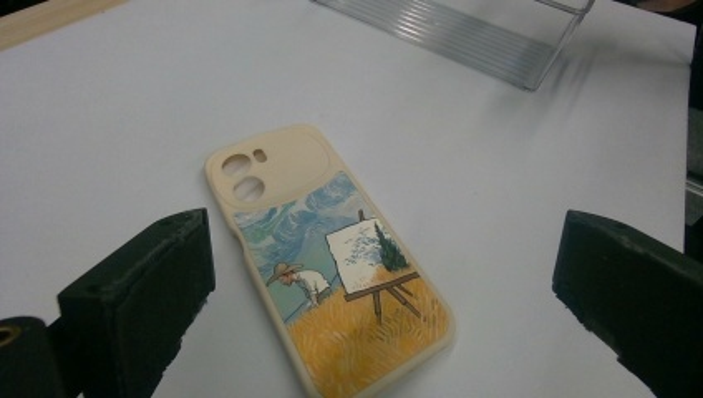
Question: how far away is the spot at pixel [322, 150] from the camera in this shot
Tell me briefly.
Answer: It's 25.0 cm away.

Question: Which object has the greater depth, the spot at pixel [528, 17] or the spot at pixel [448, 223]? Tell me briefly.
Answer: That's the spot at pixel [528, 17].

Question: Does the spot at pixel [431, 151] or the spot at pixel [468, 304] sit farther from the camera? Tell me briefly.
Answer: The more distant is the spot at pixel [431, 151].

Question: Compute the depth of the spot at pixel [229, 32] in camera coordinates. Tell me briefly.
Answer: It's 33.6 cm away.

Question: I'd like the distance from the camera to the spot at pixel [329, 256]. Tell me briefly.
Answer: It's roughly 20.2 cm from the lens.

